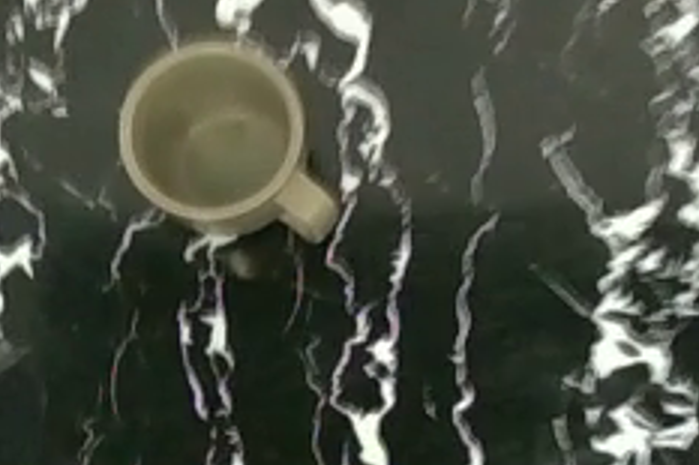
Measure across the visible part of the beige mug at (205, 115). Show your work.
Real size ≈ 7.2 cm
Opposite edges: (181, 46), (247, 230)
Size in pixels = √((247 − 181)² + (230 − 46)²) = 195 px
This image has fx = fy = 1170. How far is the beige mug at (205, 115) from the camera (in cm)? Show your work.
Depth = focal length × real size ÷ size in pixels = 1170 × 7.2 ÷ 195 = 43.2 cm
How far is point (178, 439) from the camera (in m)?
0.45
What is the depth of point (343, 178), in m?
0.47
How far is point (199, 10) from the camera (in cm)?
49.0
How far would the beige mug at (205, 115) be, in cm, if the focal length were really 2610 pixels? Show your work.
Depth = focal length × real size ÷ size in pixels = 2610 × 7.2 ÷ 195 = 96.4 cm
